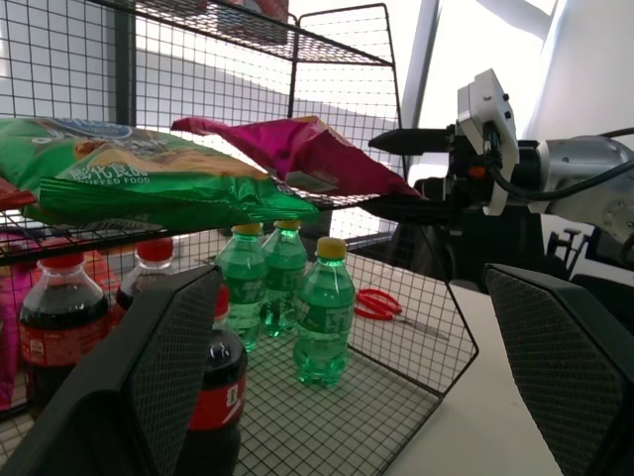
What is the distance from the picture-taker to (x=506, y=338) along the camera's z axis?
94 millimetres

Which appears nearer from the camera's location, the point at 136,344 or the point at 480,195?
the point at 136,344

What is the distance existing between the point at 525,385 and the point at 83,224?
160 millimetres

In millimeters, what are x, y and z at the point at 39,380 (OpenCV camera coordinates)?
(-210, 107, 298)

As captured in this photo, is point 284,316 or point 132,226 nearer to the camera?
point 132,226

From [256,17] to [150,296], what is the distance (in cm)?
26.4

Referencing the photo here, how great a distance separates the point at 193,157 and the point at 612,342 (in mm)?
212

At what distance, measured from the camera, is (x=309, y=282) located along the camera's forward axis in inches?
15.48

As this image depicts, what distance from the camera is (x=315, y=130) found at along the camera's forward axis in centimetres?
29.0

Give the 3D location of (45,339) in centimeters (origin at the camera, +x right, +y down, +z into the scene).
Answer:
(-19.7, 7.3, 28.6)

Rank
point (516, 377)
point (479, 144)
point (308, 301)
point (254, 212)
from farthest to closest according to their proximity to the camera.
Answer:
point (308, 301) > point (479, 144) > point (254, 212) > point (516, 377)

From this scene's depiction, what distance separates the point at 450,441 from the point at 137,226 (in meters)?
0.342

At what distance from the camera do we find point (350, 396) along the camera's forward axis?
40.9 centimetres

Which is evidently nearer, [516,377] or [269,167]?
[516,377]

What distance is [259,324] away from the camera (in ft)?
1.491

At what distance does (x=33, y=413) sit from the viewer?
314 mm

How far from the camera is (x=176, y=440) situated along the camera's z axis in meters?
0.072

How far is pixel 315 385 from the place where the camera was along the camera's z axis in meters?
0.419

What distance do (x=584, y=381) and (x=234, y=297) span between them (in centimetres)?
37.5

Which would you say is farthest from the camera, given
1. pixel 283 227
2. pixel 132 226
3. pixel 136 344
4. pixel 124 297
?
pixel 283 227

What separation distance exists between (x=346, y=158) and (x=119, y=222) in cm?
17.1

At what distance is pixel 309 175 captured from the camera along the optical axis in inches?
11.60

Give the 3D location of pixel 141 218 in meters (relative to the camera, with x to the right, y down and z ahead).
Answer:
(-0.075, -0.010, 0.171)
